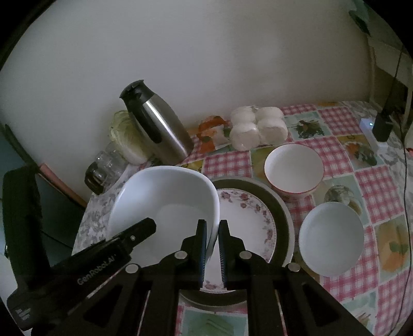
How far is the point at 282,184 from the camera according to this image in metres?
0.285

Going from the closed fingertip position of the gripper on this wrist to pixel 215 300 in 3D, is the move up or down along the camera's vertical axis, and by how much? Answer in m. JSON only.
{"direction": "down", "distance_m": 0.128}

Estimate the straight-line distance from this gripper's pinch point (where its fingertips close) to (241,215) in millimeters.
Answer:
157

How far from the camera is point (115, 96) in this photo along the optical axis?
49.8 cm

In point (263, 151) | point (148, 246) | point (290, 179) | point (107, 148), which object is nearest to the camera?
point (148, 246)

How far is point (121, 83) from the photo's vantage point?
0.456 meters

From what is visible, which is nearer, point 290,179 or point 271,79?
point 290,179

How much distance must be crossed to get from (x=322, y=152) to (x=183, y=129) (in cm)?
39.1

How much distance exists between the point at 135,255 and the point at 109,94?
645 millimetres

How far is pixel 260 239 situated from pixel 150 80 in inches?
23.00

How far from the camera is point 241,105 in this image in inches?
19.97

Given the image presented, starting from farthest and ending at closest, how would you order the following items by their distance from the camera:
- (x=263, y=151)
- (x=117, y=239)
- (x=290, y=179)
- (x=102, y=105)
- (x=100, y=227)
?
(x=102, y=105) > (x=100, y=227) > (x=263, y=151) > (x=290, y=179) > (x=117, y=239)

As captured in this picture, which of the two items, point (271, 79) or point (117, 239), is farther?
point (271, 79)

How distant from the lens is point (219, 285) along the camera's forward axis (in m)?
0.201

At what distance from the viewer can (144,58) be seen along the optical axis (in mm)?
383

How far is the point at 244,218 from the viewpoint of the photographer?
0.879 feet

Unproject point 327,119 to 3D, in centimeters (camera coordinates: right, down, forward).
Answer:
(35.3, -18.7, 34.9)

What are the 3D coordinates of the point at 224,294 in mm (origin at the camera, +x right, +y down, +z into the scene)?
(21, 156, 179)

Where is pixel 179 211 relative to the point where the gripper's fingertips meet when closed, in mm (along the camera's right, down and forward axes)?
(-33, -3, 44)

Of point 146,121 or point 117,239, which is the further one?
point 146,121

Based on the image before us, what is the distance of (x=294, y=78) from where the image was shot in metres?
0.388

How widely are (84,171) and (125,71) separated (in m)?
0.885

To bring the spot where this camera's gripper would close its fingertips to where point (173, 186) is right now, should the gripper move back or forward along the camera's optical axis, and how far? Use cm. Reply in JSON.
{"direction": "forward", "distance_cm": 2.9}

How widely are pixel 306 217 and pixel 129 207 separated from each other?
23.7cm

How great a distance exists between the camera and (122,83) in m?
0.453

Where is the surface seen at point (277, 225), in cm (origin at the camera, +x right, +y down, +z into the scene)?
(10.2, 6.5, 21.7)

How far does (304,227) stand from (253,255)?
174mm
